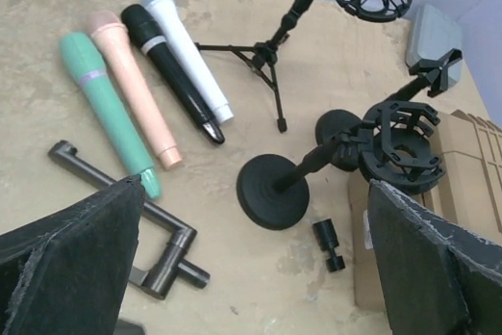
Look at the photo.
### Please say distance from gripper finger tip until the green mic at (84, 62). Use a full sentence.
Measured at the fingertips, my distance to the green mic is 0.445 m.

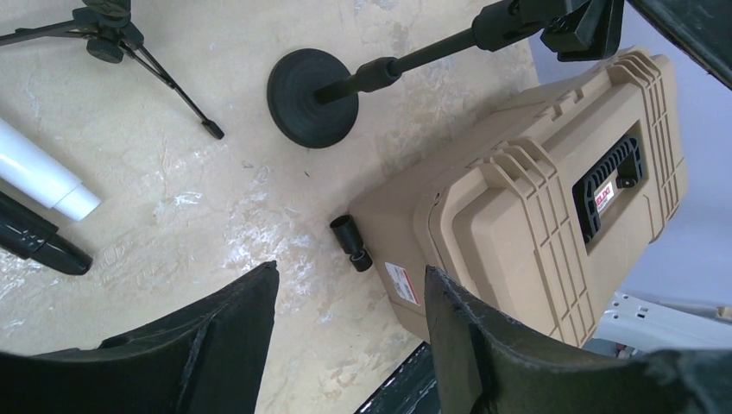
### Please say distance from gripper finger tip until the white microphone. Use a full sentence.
Measured at the fingertips, my distance to the white microphone is 0.278 m.

